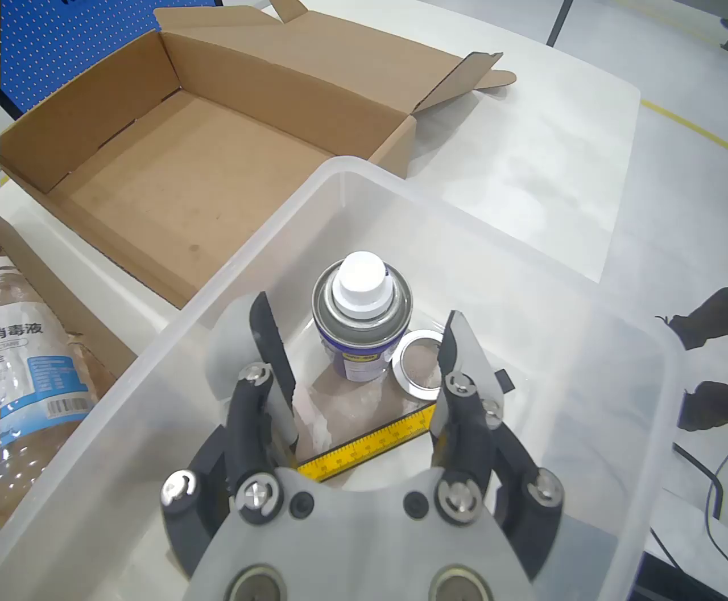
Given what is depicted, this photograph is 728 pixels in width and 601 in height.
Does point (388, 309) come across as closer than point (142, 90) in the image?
Yes

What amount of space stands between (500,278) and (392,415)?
11.2 cm

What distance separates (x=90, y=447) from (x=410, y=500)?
0.115m

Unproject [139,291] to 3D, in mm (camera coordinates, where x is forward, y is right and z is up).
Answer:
(220, -184, 18)

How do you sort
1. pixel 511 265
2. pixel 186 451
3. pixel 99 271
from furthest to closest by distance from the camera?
pixel 99 271 → pixel 186 451 → pixel 511 265

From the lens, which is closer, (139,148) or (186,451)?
(186,451)

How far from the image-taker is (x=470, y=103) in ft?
1.059

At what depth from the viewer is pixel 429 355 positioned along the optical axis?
0.654 ft

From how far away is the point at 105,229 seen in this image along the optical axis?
0.793ft

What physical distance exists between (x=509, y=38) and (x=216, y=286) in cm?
58.9

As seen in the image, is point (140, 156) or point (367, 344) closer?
point (367, 344)

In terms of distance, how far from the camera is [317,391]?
0.193 metres

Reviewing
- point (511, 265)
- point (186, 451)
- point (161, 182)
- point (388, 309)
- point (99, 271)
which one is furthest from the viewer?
point (161, 182)

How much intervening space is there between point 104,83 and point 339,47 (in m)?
0.260

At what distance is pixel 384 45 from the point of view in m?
0.361

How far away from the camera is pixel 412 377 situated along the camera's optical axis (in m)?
0.194

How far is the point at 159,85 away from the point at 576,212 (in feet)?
1.595

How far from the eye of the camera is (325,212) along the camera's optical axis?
0.152m

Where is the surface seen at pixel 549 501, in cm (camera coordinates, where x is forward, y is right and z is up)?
(6.6, 4.8, -4.8)

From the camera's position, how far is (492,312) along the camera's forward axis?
0.176 meters

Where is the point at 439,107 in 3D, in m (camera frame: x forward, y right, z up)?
(0.317, 0.096, 0.247)

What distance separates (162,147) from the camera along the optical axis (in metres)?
0.282

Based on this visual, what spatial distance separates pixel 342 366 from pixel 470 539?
10.2 centimetres
